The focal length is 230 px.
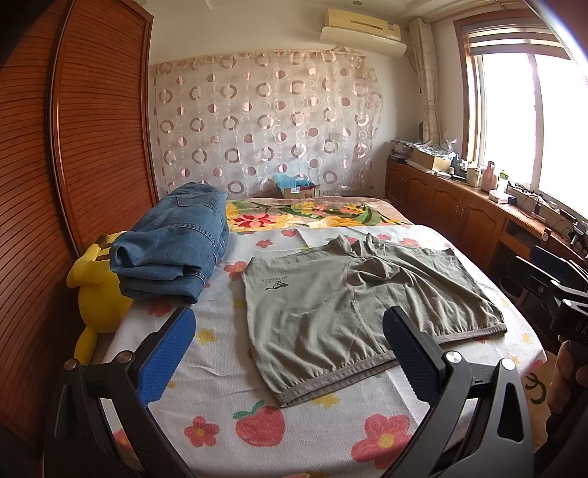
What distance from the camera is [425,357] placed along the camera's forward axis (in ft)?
0.216

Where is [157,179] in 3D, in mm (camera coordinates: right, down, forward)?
(-1272, -669, 1895)

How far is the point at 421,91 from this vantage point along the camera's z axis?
150.6 cm

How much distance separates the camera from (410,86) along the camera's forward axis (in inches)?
64.97

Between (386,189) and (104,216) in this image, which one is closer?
(104,216)

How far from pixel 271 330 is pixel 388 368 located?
0.149 meters

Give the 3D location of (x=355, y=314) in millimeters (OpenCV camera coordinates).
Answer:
(90, 87, 285)

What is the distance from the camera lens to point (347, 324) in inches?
10.71

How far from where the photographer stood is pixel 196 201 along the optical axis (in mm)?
379

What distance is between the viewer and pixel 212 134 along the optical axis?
177.2 cm

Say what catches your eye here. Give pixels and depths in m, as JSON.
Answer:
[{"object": "bed", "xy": [220, 371], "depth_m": 0.214}, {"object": "yellow plush toy", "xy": [97, 294], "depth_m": 0.395}]

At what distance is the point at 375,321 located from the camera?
0.273 meters

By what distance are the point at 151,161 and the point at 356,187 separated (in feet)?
5.909

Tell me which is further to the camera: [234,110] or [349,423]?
[234,110]

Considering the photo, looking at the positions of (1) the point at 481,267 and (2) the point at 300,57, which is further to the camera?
(2) the point at 300,57

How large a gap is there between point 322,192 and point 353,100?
95.5 centimetres

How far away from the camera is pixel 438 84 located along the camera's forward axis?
1367 millimetres

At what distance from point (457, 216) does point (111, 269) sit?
1.764 m
